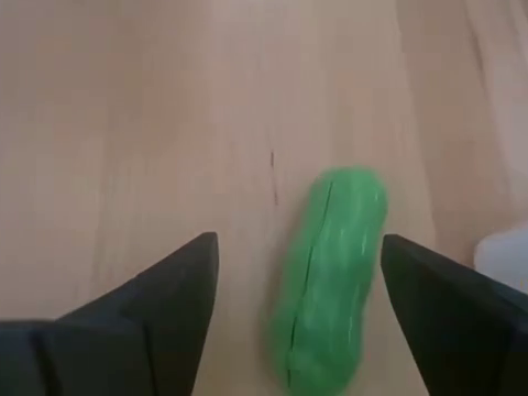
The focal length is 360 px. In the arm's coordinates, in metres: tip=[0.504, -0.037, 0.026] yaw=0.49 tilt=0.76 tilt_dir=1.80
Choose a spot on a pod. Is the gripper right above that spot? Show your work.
Pod: pixel (331, 275)
Going straight down, the gripper lands at: (282, 265)
Offset right in the image ≈ 0.013 m
Offset up in the image ≈ -0.005 m
Image right, in the arm's axes = (cos(yaw), sin(yaw)) = (cos(0.49), sin(0.49)) = (0.882, 0.471)
Image up, in the arm's axes = (-sin(yaw), cos(yaw)) = (-0.471, 0.882)
Move = offset right * image right + offset up * image up = 0.013 * (0.882, 0.471) + (-0.005) * (-0.471, 0.882) = (0.014, 0.002) m
Goal = tip + move = (0.504, -0.037) + (0.014, 0.002) = (0.518, -0.035) m
Distance to move = sqrt(0.014^2 + 0.002^2) = 0.014 m
Lined up (within 0.02 m)? 0.014 < 0.02, so yes
